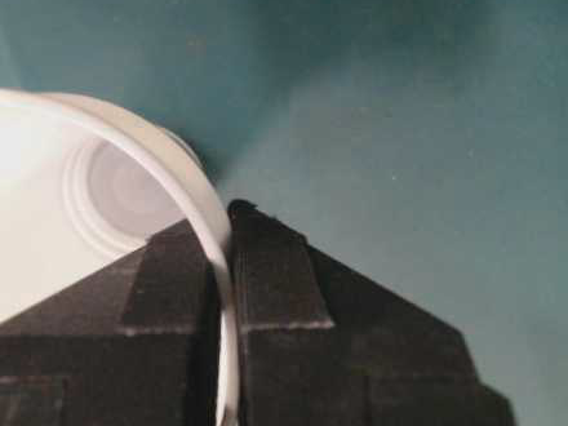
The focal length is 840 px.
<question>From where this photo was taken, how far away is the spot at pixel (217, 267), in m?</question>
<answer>About 0.118 m</answer>
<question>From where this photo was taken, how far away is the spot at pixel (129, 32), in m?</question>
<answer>About 0.194 m</answer>
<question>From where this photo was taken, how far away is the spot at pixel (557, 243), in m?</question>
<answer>About 0.210 m</answer>
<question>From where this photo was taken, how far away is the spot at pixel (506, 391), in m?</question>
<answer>About 0.225 m</answer>
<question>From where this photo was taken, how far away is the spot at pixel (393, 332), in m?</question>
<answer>About 0.090 m</answer>
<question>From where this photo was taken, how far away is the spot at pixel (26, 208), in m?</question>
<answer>About 0.165 m</answer>
